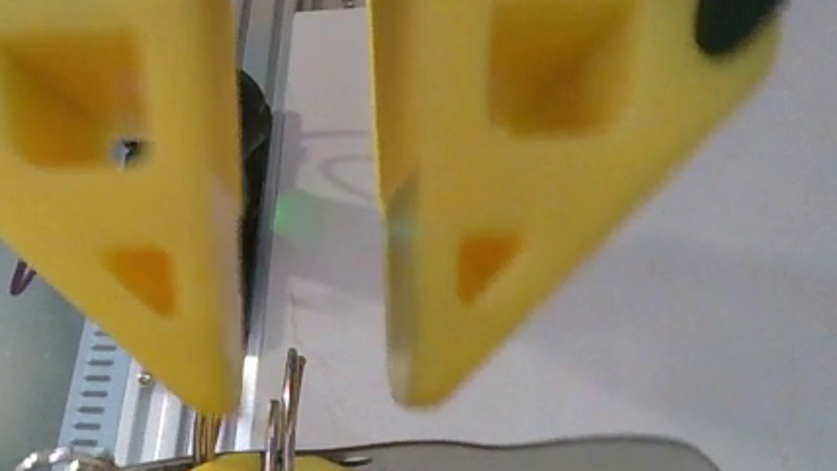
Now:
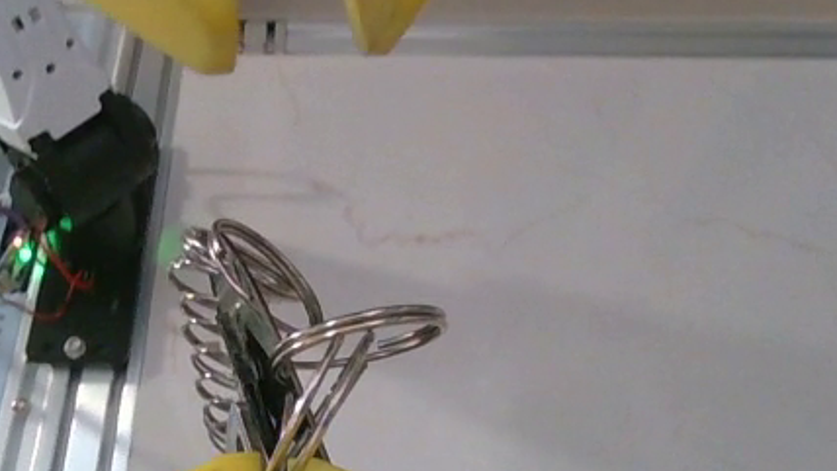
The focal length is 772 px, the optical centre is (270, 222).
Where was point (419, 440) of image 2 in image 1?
[553, 413]
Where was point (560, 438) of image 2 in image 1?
[714, 412]
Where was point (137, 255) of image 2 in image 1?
[253, 224]
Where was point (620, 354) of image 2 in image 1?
[786, 318]
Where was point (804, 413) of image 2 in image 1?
out of view
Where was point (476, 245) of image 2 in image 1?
hidden
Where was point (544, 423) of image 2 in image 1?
[695, 395]
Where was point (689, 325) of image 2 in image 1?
out of view
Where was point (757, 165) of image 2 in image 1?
out of view
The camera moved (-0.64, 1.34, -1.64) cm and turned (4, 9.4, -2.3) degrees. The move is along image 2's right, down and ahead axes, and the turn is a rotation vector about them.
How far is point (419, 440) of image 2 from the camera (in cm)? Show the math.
In image 1: (553, 413)
Lens distortion: small
Without the rotation = (553, 413) rotated by (-4, -9.4, 2.3) degrees = (412, 470)
Parallax in y = 470 - 440 = 30 px
Pixels from centre = 470 - 222 = 248 px
Depth = (focal length × move down - pixels from centre × move ahead) / parallax = (772 × 1.34 - 248 × (-1.64)) / 30 = (1034.48 - (-406.72)) / 30 = 1441.2 / 30 = 48.0 cm
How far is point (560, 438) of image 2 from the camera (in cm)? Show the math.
In image 1: (714, 412)
Lens distortion: small
Without the rotation = (714, 412) rotated by (-4, -9.4, 2.3) degrees = (557, 468)
Parallax in y = 468 - 438 = 30 px
Pixels from centre = 468 - 222 = 246 px
Depth = (focal length × move down - pixels from centre × move ahead) / parallax = (772 × 1.34 - 246 × (-1.64)) / 30 = (1034.48 - (-403.44)) / 30 = 1437.92 / 30 = 47.9 cm
